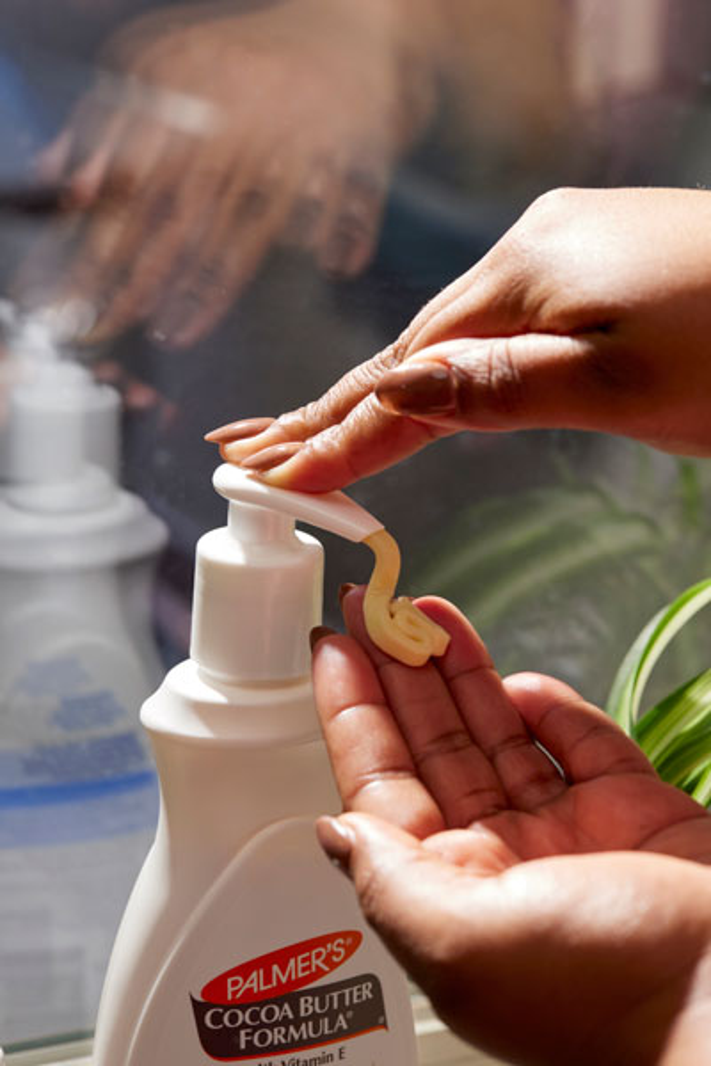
The white bottle cap near 263,580 is how far from the camera in cm? Leave out the unit.
Answer:
47.5
How wide must the gripper open to fit around the white bottle cap near 263,580 in cm? Leave out the unit.
Answer:
3.3
Longest side of the white bottle cap near 263,580 — how long in cm? Leave out the unit.
Answer:
5.1
